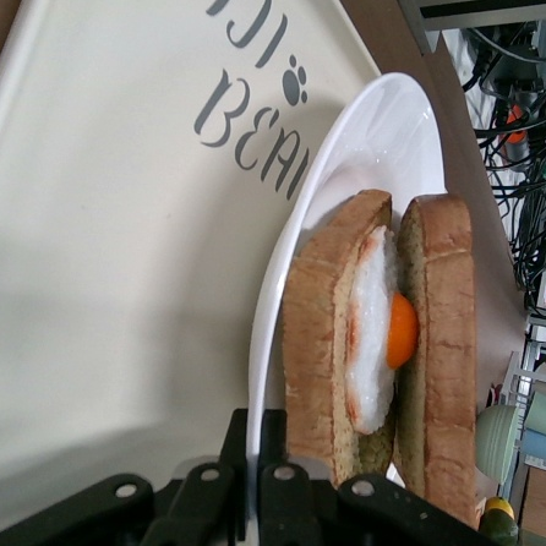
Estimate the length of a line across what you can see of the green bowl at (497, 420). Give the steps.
Actual size ~ 10.3 cm
Edge pixels: (489, 476), (499, 406)
Apparent size = sqrt((499 - 489)**2 + (476 - 406)**2) = 71 px
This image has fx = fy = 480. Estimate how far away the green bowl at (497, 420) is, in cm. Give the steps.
Distance from the camera = focal length * actual size / apparent size = 480 * 10.3 / 71 = 69.6 cm
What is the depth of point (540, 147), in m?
0.67
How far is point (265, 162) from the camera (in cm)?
19.1
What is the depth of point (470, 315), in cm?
17.7
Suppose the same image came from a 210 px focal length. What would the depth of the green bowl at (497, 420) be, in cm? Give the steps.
Distance from the camera = focal length * actual size / apparent size = 210 * 10.3 / 71 = 30.5 cm
